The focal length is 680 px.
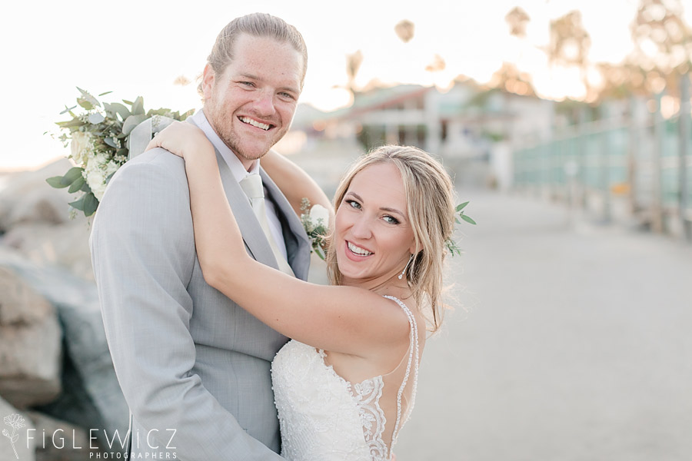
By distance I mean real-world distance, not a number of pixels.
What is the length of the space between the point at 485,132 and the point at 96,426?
58542mm

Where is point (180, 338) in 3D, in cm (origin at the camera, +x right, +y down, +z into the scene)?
(-47, 31, 195)

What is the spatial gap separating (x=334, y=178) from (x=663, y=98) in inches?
410

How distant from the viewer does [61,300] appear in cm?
453

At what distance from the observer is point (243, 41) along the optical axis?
2270mm

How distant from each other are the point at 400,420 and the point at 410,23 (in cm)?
1965

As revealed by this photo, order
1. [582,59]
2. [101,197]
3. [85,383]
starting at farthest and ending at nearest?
[582,59]
[85,383]
[101,197]

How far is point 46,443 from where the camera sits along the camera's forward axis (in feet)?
13.4

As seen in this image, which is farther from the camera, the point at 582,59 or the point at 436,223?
the point at 582,59

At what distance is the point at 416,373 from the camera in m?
2.57

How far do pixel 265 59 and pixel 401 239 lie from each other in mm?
787

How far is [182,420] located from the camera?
1.92 metres

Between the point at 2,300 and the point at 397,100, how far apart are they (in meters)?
58.1

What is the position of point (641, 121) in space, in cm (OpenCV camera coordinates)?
(728, -268, 1686)

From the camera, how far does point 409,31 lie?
2014 cm

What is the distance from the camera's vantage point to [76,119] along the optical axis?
7.99ft

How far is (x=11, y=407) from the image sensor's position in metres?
3.77

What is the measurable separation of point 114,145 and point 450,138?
199ft

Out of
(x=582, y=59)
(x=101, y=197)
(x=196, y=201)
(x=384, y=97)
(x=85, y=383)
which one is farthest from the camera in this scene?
(x=384, y=97)

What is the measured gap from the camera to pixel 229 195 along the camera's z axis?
2248 mm

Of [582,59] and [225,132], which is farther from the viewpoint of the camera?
[582,59]

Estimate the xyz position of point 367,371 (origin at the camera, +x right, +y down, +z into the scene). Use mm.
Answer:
(75, 501, 2432)

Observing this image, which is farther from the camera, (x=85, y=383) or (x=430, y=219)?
(x=85, y=383)
